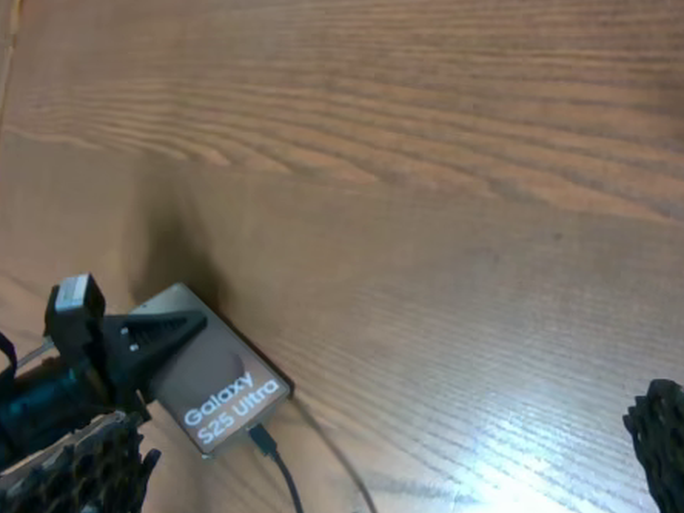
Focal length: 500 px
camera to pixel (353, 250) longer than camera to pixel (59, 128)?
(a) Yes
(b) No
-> (b)
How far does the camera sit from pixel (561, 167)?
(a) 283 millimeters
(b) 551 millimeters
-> (a)
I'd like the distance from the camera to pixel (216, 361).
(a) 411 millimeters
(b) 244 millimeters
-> (a)
